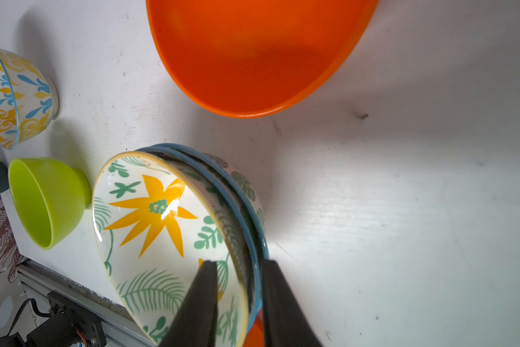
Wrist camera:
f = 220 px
<question>Should the arm shift up or down, in the image from its camera, to be aimed at the top orange bowl @ [260, 15]?</question>
<answer>up</answer>
<question>What is the separation between the fingertips and the green leaf-print bowl @ [153, 212]? (Unit: mm) A rough figure will do. Leave out the unit.</question>
<answer>103</answer>
<question>side-to-side offset of the top orange bowl @ [260, 15] from fingertips
(Unit: mm) A rough figure will do. Leave out the unit. Positive means left.</question>
<answer>-13</answer>
